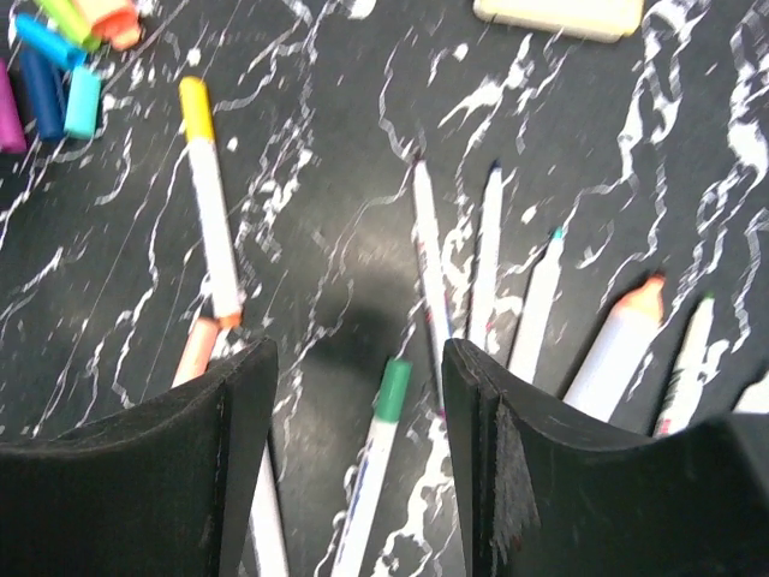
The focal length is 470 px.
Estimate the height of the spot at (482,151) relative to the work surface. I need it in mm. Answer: It's 0 mm up.
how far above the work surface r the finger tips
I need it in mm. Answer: The drop is 92 mm.
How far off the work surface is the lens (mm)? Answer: It's 241 mm up.
